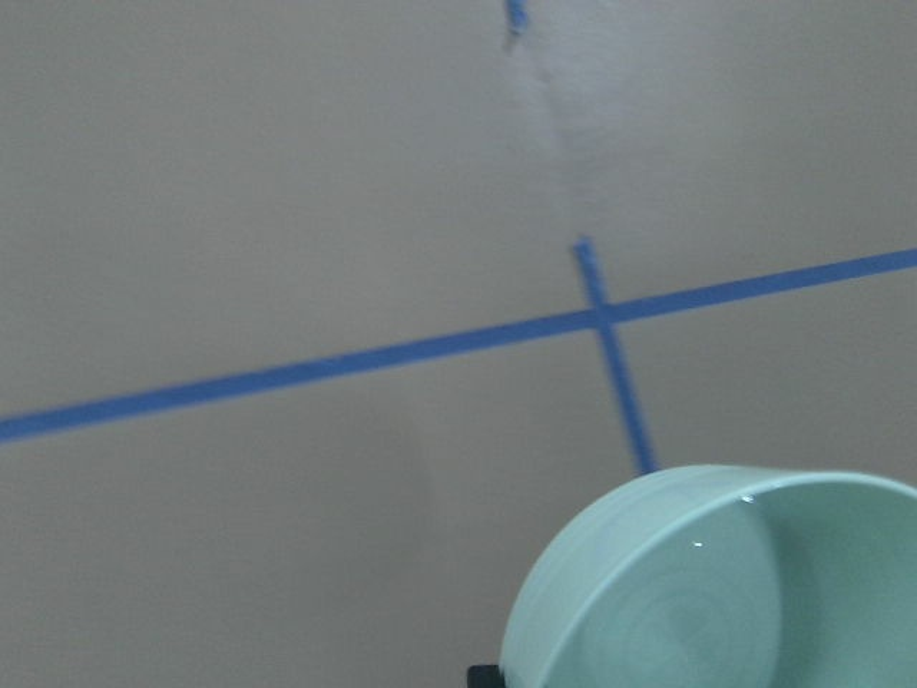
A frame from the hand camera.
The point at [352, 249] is 0.0 cm above the tabletop.
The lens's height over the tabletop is 30.3 cm.
